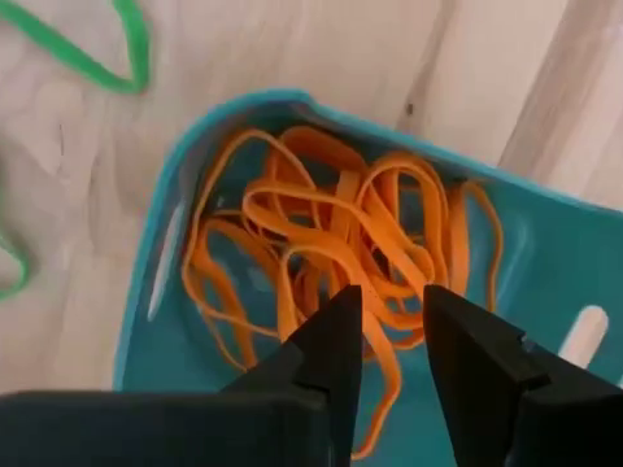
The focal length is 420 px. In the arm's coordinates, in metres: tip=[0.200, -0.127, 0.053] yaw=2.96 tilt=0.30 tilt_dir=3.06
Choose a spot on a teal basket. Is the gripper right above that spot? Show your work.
Teal basket: pixel (584, 280)
Going straight down, the gripper lands at: (357, 268)
Offset right in the picture ≈ 0.100 m
Offset up in the picture ≈ -0.020 m
Picture right, in the arm's axes = (cos(yaw), sin(yaw)) = (cos(2.96), sin(2.96)) = (-0.984, 0.181)
Picture up, in the arm's axes = (-sin(yaw), cos(yaw)) = (-0.181, -0.984)
Move = offset right × picture right + offset up × picture up = 0.100 × (-0.984, 0.181) + (-0.020) × (-0.181, -0.984) = (-0.095, 0.038) m
New position = tip + move = (0.200, -0.127) + (-0.095, 0.038) = (0.105, -0.089) m
Distance to move = √((-0.095)² + 0.038²) = 0.102 m
Lined up (within 0.02 m)? 0.102 ≥ 0.02, so no
